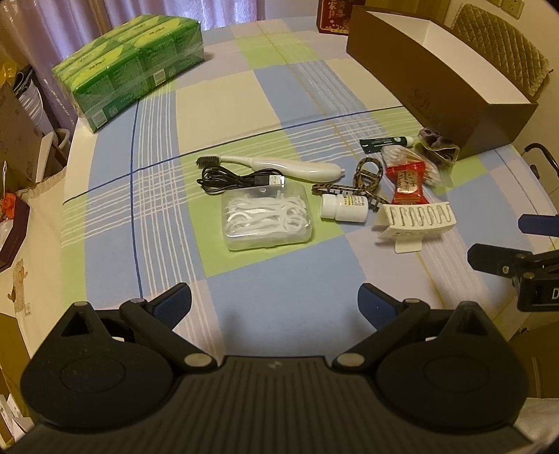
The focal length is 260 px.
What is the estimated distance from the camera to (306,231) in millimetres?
247

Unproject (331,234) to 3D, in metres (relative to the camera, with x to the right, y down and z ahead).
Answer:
(0.058, 0.012, 0.265)

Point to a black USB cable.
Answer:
[237,178]

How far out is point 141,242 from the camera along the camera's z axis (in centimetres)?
26.1

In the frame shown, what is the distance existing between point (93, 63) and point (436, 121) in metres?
0.571

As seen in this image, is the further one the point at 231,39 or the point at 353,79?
the point at 231,39

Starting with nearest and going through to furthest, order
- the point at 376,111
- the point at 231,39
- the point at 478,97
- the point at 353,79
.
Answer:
1. the point at 478,97
2. the point at 376,111
3. the point at 353,79
4. the point at 231,39

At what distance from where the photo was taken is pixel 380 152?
0.313 meters

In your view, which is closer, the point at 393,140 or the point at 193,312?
the point at 193,312

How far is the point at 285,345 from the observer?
0.214 m

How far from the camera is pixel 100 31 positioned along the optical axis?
0.821m

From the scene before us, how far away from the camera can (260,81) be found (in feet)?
1.299

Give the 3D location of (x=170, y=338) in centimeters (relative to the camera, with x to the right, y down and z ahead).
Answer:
(-3.2, 3.6, 7.0)

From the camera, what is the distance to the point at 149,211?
0.919 ft

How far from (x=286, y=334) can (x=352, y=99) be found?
35.7cm

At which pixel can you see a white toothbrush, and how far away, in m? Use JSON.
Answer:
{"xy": [279, 164], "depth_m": 0.292}

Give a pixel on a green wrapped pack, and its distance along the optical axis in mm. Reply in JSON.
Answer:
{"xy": [133, 73], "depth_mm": 332}

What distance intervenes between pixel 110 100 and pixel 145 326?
1.360 ft

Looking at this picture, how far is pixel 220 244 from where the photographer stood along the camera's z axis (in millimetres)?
261

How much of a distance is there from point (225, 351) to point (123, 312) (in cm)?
15.2
